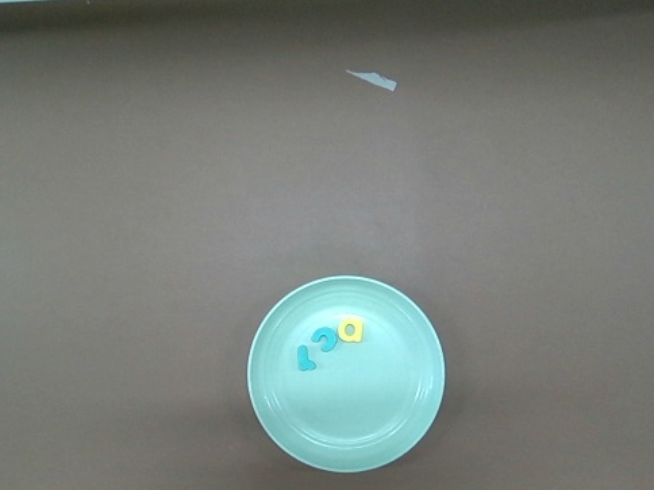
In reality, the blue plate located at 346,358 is 20 cm wide.
